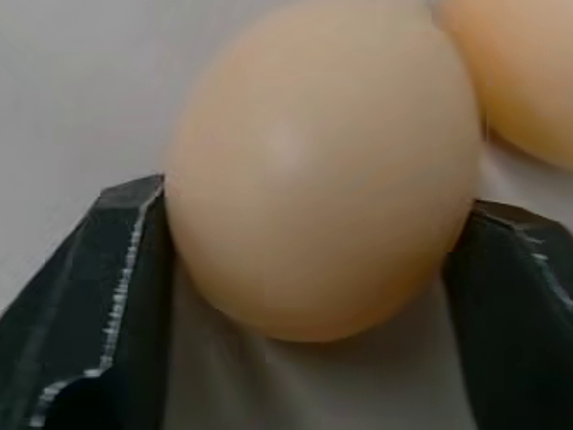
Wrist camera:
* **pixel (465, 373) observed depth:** 8.8 centimeters
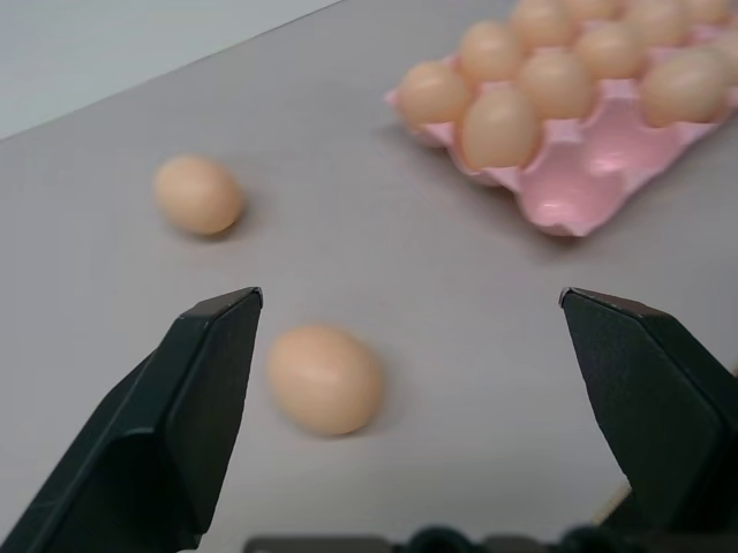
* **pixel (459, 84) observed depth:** 24.0 centimeters
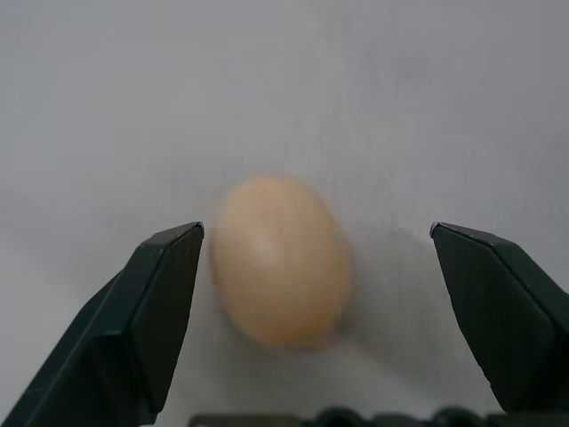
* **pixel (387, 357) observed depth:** 10.7 centimeters
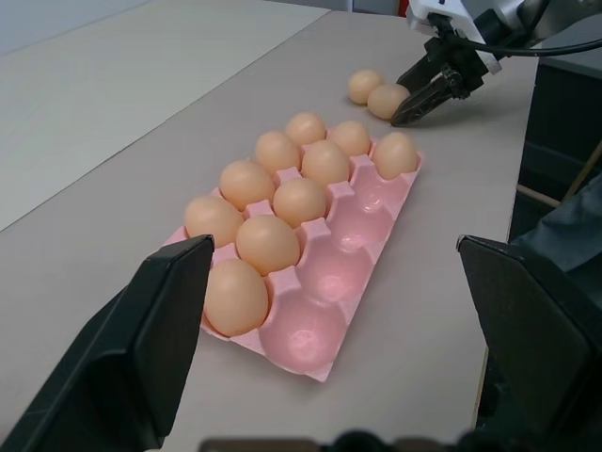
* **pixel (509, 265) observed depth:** 8.0 centimeters
